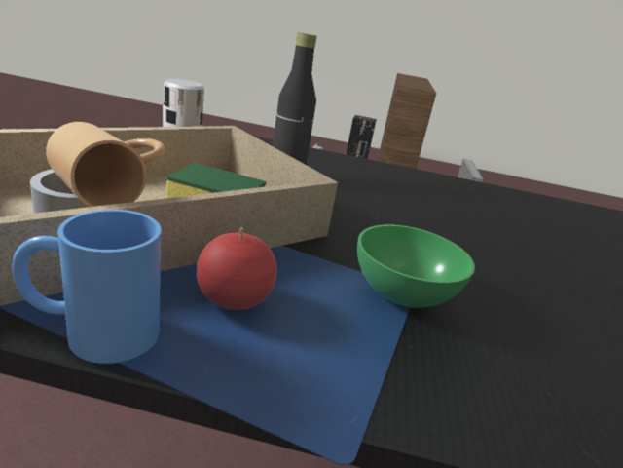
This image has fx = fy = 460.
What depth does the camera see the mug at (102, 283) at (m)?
0.313
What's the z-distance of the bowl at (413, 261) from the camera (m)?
0.537
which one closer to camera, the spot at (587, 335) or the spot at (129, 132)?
spot at (587, 335)
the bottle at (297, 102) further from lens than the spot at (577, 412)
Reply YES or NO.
YES
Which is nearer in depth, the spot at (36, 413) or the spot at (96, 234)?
spot at (96, 234)
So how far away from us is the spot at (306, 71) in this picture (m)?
0.686
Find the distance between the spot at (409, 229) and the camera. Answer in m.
0.536
